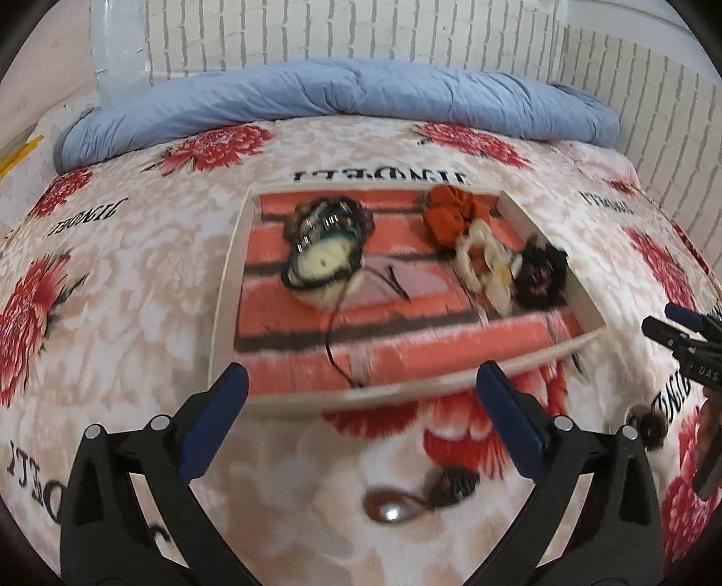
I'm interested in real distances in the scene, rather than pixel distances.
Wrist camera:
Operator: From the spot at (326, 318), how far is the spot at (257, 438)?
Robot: 10.3 cm
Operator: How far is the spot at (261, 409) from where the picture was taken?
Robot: 14.2 cm
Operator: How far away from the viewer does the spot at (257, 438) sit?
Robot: 15.1 cm
